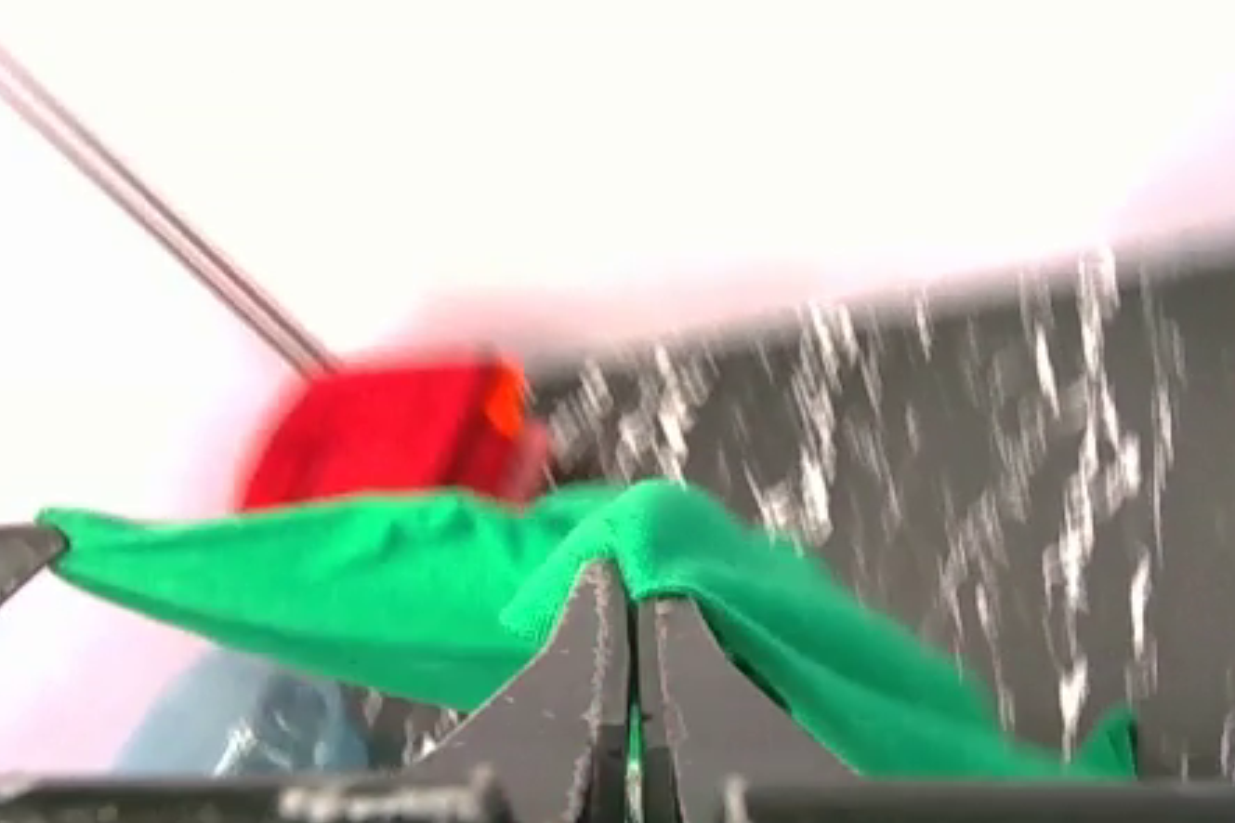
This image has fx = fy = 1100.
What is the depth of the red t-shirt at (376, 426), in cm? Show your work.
Real span ≈ 26.3 cm
Opposite edges: (261, 430), (542, 422)
Apparent span = sqrt((542 - 261)^2 + (430 - 422)^2) = 281 px
Depth = focal length * real span / apparent span = 1100 * 26.3 / 281 = 103.0 cm
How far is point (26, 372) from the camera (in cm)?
89.2
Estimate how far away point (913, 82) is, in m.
0.719
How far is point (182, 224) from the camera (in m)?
1.006
